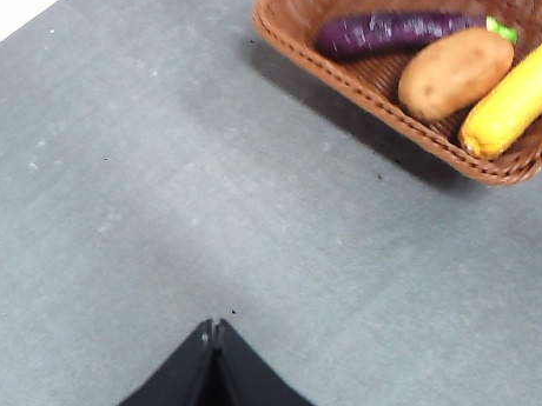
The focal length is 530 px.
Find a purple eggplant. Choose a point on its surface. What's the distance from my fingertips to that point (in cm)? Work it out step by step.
Where the fingertips would meet: at (213, 337), depth ≈ 13.3 cm
Purple eggplant: at (374, 33), depth ≈ 53.5 cm
Forward = object depth − fingertip depth = 53.5 − 13.3 = 40.2 cm
Right of the fingertips ≈ 15.9 cm
Down from the fingertips ≈ -22.2 cm
Distance = √(forward² + right² + down²) = √(40.2² + 15.9² + (-22.2)²) = 48.6 cm
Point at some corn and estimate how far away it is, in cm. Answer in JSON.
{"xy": [500, 119], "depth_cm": 43.5}
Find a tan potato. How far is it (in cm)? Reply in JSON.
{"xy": [455, 72], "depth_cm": 47.7}
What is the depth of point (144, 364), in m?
0.477
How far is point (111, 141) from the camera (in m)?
0.621
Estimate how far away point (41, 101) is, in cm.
67.9
